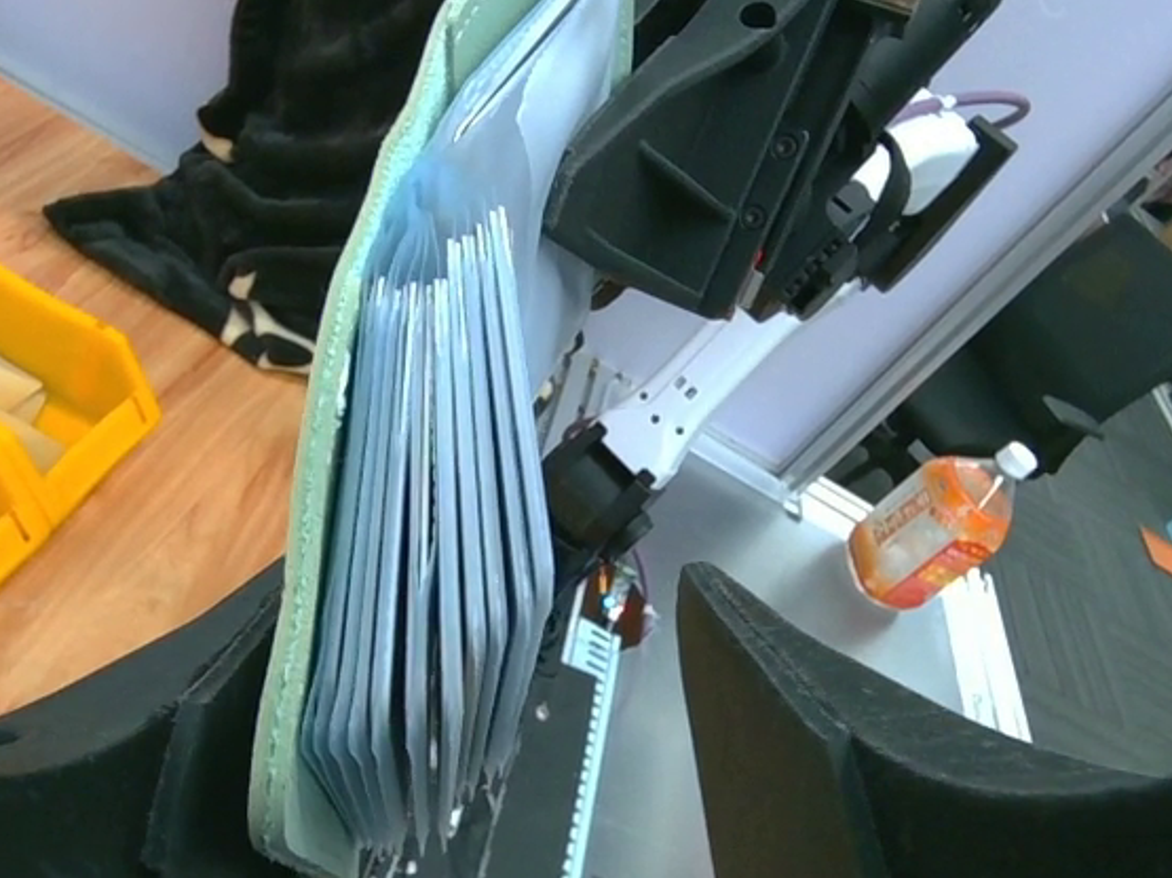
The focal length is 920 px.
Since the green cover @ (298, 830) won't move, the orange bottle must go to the left in the image to meet it.
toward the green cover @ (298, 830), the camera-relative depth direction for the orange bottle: closer
